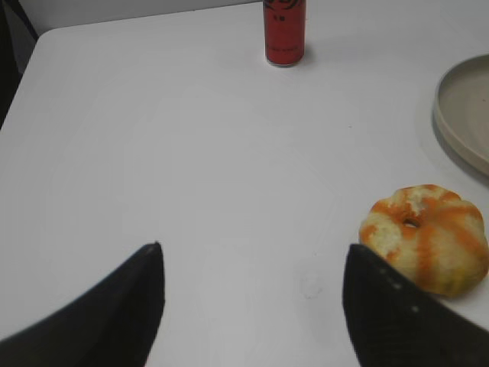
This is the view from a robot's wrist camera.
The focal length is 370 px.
### The plate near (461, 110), relative to the gripper: left side or right side?
right

